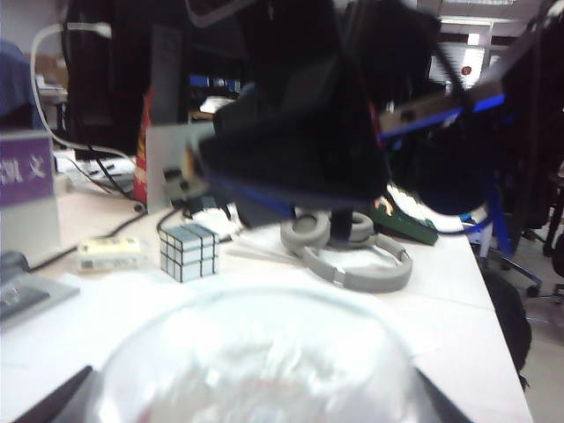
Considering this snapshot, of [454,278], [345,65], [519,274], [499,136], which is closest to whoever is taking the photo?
[345,65]

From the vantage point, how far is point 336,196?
16.0cm

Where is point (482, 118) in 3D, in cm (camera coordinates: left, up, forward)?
(-12.0, 5.9, 25.1)

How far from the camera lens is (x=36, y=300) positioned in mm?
437

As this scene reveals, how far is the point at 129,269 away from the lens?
543 mm

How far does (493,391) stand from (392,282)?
0.19 metres

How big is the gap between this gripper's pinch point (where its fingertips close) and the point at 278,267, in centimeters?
49.6

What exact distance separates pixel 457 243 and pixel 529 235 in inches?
97.33

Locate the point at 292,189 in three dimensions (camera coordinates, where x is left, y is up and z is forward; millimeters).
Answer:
(-1, 8, 144)

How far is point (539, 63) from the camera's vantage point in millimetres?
245

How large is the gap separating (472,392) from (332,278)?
229 millimetres

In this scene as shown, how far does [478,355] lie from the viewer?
0.42m

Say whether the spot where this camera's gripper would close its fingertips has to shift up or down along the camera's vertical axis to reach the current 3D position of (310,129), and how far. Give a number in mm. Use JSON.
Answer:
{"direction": "up", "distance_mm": 72}

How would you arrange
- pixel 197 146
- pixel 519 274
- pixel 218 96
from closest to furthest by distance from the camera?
pixel 197 146 → pixel 218 96 → pixel 519 274

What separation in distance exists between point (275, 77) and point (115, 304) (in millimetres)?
367

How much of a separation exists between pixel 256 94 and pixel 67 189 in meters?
0.80

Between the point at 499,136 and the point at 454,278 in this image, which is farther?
the point at 454,278

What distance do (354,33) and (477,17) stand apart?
6302mm

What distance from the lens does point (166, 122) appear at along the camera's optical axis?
2.909 ft

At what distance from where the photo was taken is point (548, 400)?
1411 mm

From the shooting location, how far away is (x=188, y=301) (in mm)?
476

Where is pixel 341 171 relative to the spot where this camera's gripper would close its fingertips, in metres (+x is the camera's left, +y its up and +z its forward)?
(-0.032, 0.056, 0.078)

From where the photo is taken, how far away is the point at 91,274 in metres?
0.52

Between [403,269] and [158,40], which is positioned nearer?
[403,269]

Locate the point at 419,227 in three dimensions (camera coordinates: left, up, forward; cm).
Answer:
(-23.8, -2.8, 73.1)

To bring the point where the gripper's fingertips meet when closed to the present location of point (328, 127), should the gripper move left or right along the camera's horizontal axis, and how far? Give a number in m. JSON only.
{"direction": "right", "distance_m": 0.026}

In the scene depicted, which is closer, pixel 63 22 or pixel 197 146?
pixel 197 146
